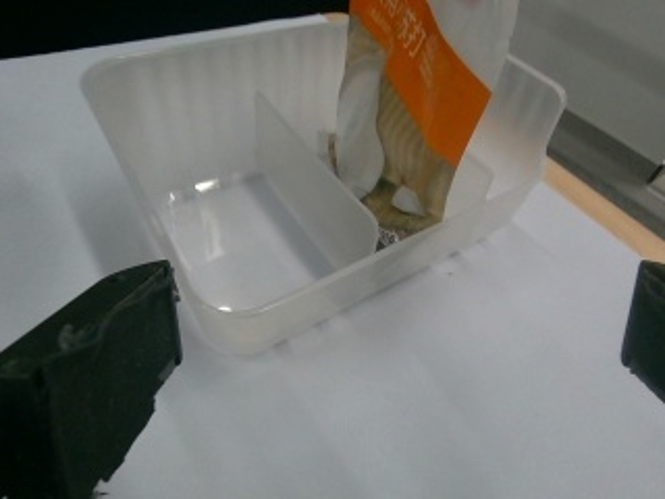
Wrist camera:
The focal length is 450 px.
1. how far is it point x=325, y=28 to point x=231, y=98
a: 0.073 m b: 0.141 m c: 0.533 m d: 0.274 m
a
2. Point x=325, y=28 and point x=119, y=479: which is further from the camera?
a: point x=325, y=28 b: point x=119, y=479
a
3. is point x=549, y=204 closer than 0.8 m to the camera
a: No b: Yes
b
4. How far is point x=67, y=152 from where the picture was taken?
a: 0.151 m b: 0.660 m c: 0.316 m d: 0.072 m
c
5. Camera distance of point x=231, y=98?
a: 1.684 m b: 0.921 m c: 0.504 m d: 0.276 m
d
6. Could you estimate how far point x=215, y=165 is from the camera?
a: 0.299 m b: 0.905 m c: 0.172 m d: 0.520 m
a
7. Estimate the camera's range to point x=460, y=402.
a: 0.223 m b: 0.145 m
a
8. So how far is point x=215, y=165 from point x=549, y=204?
a: 0.475 m b: 0.240 m c: 0.940 m d: 1.858 m
b
